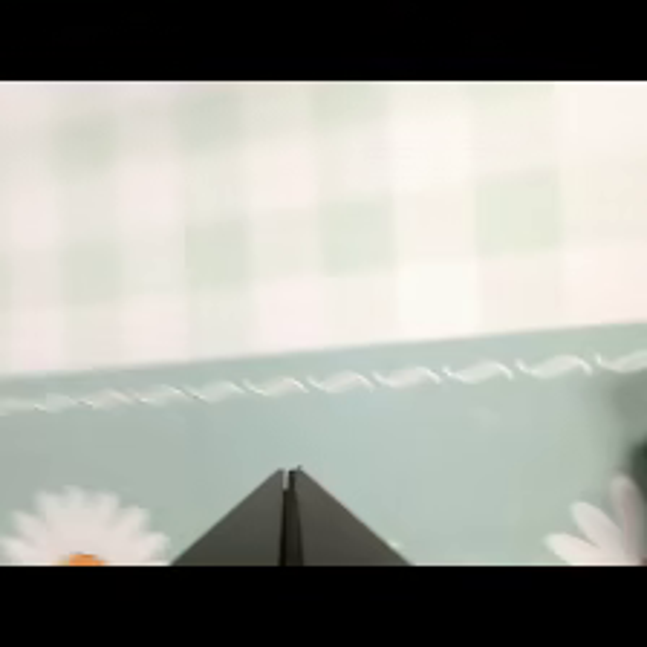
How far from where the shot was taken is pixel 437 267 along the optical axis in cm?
34.8

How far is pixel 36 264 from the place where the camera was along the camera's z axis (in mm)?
419

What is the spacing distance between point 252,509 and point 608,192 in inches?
10.24

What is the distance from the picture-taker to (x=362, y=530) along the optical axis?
0.149 meters

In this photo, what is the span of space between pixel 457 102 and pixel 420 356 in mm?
133

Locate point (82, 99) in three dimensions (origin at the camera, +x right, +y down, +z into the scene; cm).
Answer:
(-12.2, -16.0, 40.9)

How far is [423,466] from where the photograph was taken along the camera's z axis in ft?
1.172

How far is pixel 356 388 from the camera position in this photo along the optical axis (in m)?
0.364

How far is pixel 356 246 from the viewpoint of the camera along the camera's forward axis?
360 mm

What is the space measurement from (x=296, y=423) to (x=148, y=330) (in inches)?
4.16

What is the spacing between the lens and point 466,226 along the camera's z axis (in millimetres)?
343

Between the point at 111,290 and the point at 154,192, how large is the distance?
6.5 centimetres

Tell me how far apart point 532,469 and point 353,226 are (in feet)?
0.520

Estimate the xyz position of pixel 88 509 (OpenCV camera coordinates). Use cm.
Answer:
(-12.2, 9.5, 42.0)

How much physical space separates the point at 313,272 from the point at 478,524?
6.38 inches

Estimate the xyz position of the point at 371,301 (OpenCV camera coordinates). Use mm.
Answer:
(49, -31, 359)

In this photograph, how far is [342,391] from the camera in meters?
0.367

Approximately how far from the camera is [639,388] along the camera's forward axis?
0.326 meters
